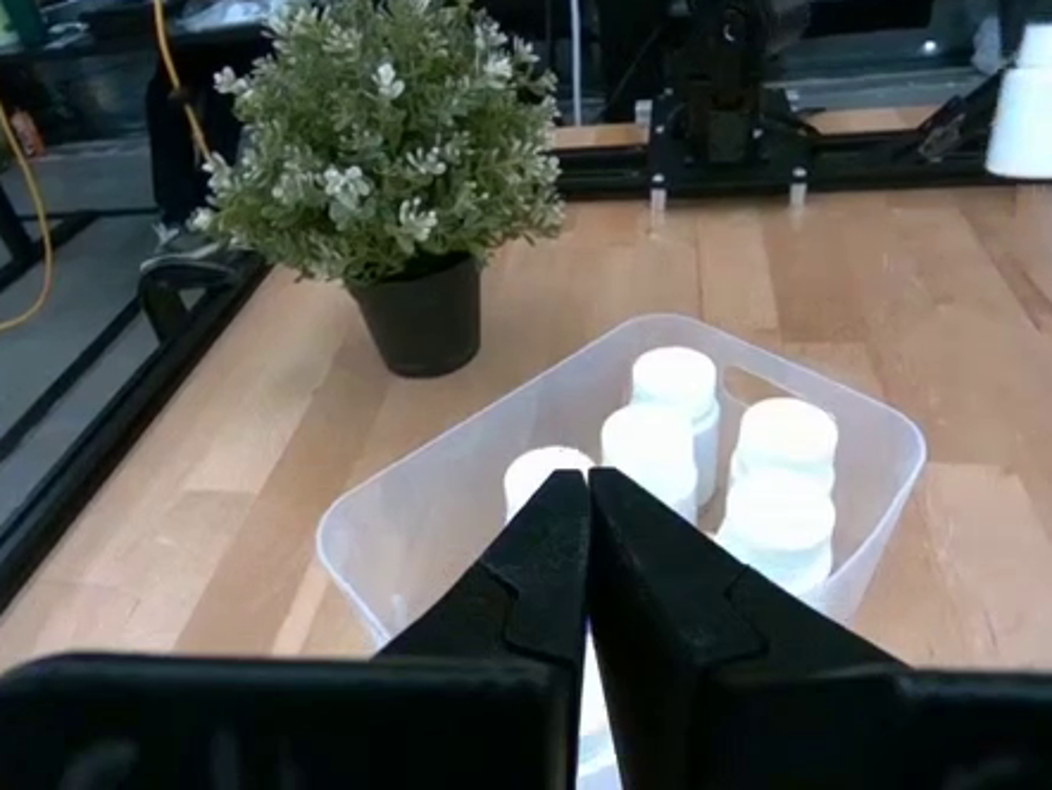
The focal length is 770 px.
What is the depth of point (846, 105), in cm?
69.2
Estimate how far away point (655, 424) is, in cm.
31.0
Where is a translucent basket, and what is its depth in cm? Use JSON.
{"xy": [412, 527], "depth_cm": 32.3}
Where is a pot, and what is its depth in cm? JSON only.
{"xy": [422, 305], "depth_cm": 43.3}
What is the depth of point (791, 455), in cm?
28.6
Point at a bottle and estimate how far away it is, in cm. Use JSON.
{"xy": [643, 434], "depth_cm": 30.7}
